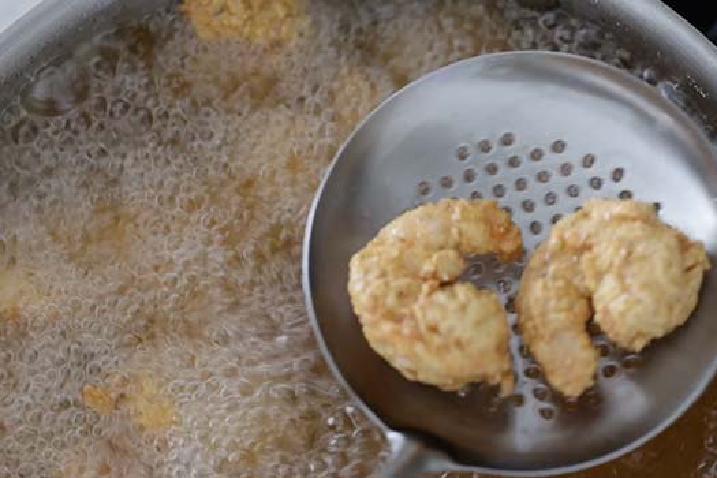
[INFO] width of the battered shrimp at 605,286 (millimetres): 49
